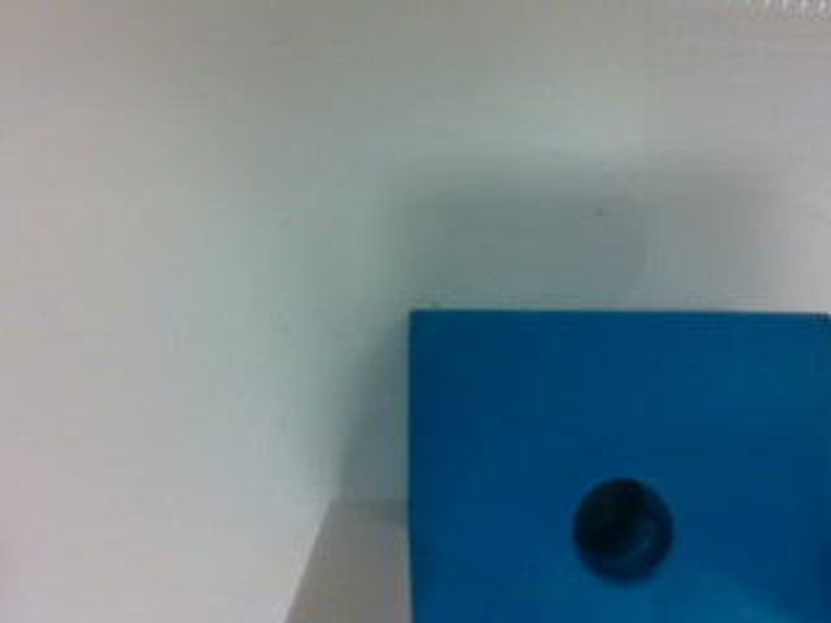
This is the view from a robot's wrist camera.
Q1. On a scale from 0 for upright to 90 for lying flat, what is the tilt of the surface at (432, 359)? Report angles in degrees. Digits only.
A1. 88

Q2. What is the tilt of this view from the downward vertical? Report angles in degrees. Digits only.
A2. 4

